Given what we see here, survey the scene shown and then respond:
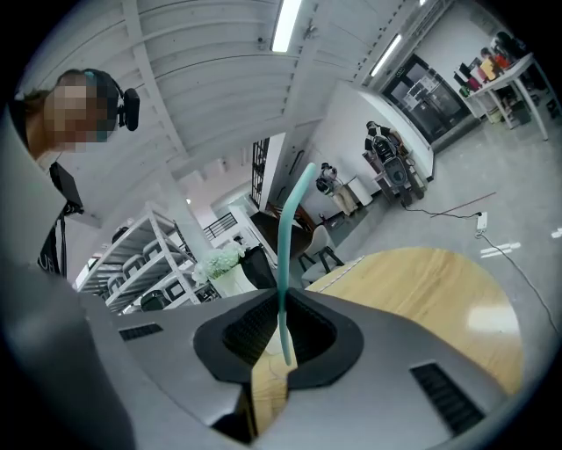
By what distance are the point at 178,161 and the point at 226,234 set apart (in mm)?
5037

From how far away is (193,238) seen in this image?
1445 mm

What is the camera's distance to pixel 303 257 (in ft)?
5.247

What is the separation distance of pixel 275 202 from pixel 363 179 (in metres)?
3.969

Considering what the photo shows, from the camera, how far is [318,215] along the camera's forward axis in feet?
17.055

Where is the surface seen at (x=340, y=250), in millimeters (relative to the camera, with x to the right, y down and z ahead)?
(875, 395, 1918)

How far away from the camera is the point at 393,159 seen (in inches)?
64.89

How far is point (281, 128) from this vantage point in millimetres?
2375

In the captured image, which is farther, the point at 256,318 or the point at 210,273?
the point at 210,273

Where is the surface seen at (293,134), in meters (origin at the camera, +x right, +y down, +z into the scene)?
(0.289, -2.398, 3.173)

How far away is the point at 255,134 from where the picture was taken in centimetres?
211.2

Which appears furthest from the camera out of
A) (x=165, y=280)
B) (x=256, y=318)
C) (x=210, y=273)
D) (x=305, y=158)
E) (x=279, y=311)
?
(x=305, y=158)

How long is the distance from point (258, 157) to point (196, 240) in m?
3.962

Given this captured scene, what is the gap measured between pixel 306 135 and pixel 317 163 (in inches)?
35.44

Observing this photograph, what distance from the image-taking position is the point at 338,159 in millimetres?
3259

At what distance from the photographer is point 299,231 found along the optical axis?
4498mm

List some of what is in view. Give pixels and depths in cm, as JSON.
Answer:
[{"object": "straw", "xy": [287, 238], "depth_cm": 9.8}]

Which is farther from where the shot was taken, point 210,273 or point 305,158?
point 305,158
